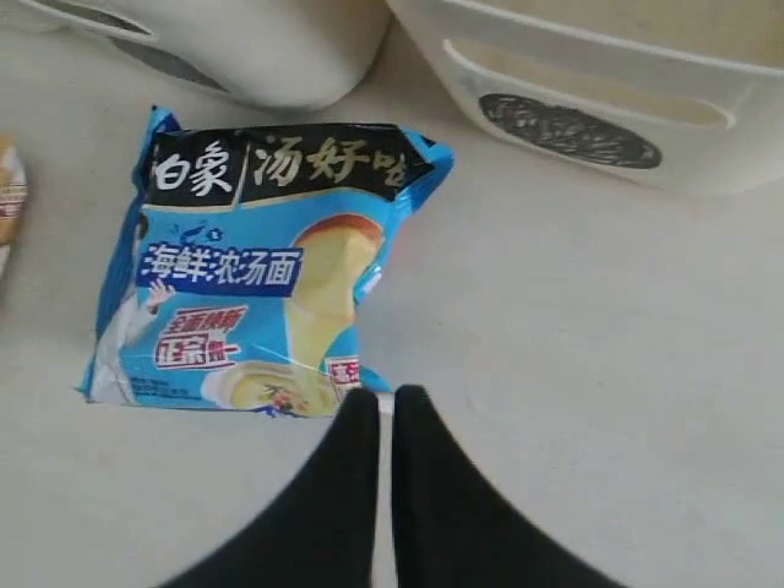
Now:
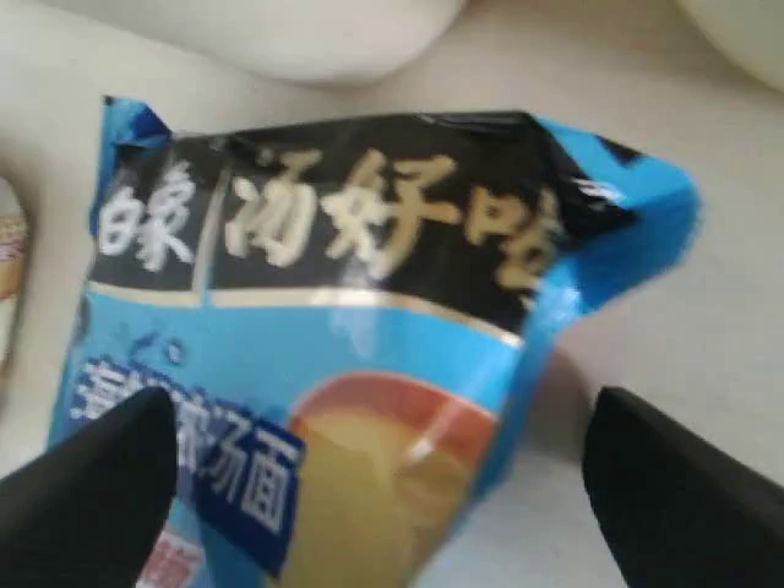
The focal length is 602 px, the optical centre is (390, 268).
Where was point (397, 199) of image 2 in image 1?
[343, 154]
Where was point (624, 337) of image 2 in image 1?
[432, 234]
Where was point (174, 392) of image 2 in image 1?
[215, 252]
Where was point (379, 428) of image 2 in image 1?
[340, 232]
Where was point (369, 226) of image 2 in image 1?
[330, 164]
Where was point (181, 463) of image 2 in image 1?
[222, 282]
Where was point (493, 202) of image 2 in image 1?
[383, 156]
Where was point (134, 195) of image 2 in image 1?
[180, 158]
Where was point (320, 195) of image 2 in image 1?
[305, 154]
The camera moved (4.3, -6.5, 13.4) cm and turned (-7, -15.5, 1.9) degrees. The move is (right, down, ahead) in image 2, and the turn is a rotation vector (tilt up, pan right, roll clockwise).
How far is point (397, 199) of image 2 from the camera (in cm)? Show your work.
Same point in image 1: (343, 154)
Lens distortion: small
Corrected for the turn = (343, 154) rotated by (7, 15.5, -1.9) degrees = (503, 72)
Parallax in y = 72 − 199 = -127 px
Pixels from centre = 72 − 268 = -196 px
Depth = (focal length × move down − pixels from centre × move ahead) ÷ parallax = (602 × (-6.5) − (-196) × 13.4) ÷ (-127) = (-3913 − (-2626.4)) ÷ (-127) = -1286.6 ÷ (-127) = 10.1 cm
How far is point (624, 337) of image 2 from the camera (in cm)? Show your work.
Same point in image 1: (432, 234)
Lens distortion: small
Corrected for the turn = (432, 234) rotated by (7, 15.5, -1.9) degrees = (603, 150)
Parallax in y = 150 − 337 = -187 px
Pixels from centre = 150 − 268 = -118 px
Depth = (focal length × move down − pixels from centre × move ahead) ÷ parallax = (602 × (-6.5) − (-118) × 13.4) ÷ (-187) = (-3913 − (-1581.2)) ÷ (-187) = -2331.8 ÷ (-187) = 12.5 cm
